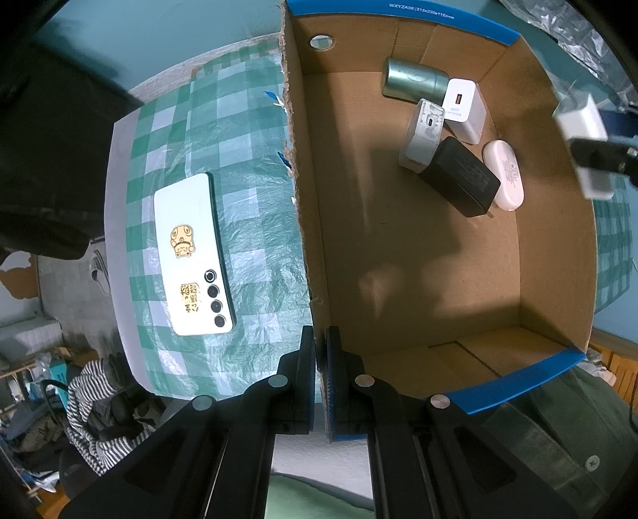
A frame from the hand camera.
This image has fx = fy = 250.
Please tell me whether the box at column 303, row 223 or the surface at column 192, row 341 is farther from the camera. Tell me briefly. My answer is the surface at column 192, row 341.
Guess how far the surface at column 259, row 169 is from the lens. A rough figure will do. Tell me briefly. Close to 21cm.
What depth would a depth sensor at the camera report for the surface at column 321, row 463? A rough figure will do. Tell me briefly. It's roughly 51cm from the lens.
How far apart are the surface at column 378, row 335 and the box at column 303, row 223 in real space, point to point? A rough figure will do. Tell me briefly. That's roughly 15cm.
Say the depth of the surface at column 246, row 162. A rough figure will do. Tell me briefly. Depth: 21cm.
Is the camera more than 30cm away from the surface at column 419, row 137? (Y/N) N
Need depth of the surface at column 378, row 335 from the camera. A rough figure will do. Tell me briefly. Depth: 21cm.
